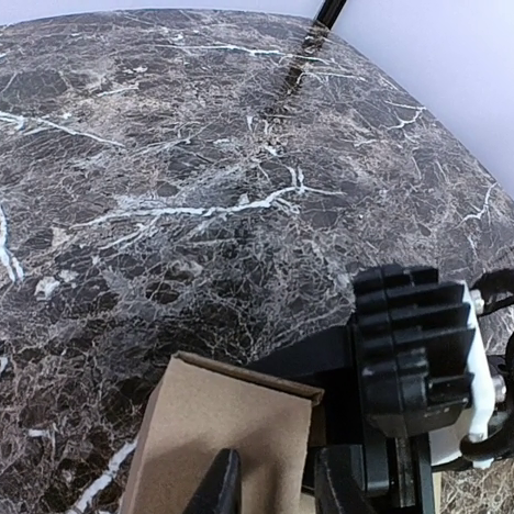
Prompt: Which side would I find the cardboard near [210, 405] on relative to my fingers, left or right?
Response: Left.

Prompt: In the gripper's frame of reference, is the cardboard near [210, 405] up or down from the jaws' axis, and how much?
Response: 0.6 cm up.

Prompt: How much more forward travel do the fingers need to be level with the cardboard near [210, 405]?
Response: 1.7 cm.

